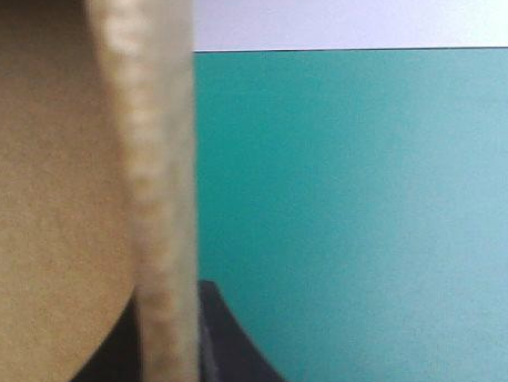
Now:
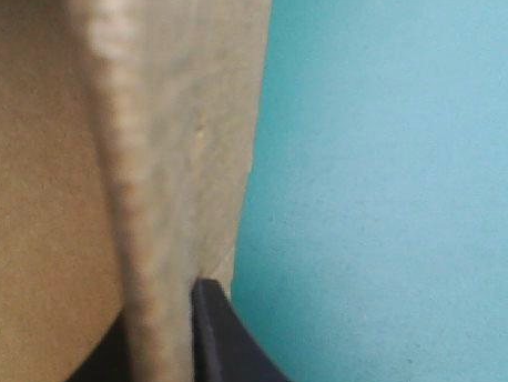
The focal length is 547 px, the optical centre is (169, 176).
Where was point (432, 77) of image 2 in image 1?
[419, 184]
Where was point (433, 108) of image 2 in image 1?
[421, 210]
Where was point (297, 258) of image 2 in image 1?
[311, 344]
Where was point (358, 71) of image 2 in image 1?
[357, 182]
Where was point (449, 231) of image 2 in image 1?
[440, 317]
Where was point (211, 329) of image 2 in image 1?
on the gripper
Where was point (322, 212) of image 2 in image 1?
[330, 303]
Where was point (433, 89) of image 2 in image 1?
[420, 194]
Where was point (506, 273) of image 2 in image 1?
[491, 354]
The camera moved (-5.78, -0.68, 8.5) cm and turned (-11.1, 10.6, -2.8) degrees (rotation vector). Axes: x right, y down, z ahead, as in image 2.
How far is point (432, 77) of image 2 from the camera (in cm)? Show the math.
Same point in image 1: (419, 184)
Lens distortion: small
With the camera's turn undone = (419, 184) rotated by (11.1, -10.6, 2.8) degrees = (309, 89)
Parallax in x = 309 - 432 = -123 px
Pixels from centre = 309 - 169 = 140 px
Depth = (focal length * move right - pixels from centre * move ahead) / parallax = (547 * (-5.78) - 140 * 8.5) / (-123) = (-3161.66 - 1190) / (-123) = -4351.66 / (-123) = 35.4 cm
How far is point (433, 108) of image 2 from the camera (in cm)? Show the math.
Same point in image 1: (421, 210)
Lens distortion: small
With the camera's turn undone = (421, 210) rotated by (11.1, -10.6, 2.8) degrees = (308, 114)
Parallax in x = 308 - 433 = -125 px
Pixels from centre = 308 - 169 = 139 px
Depth = (focal length * move right - pixels from centre * move ahead) / parallax = (547 * (-5.78) - 139 * 8.5) / (-125) = (-3161.66 - 1181.5) / (-125) = -4343.16 / (-125) = 34.7 cm
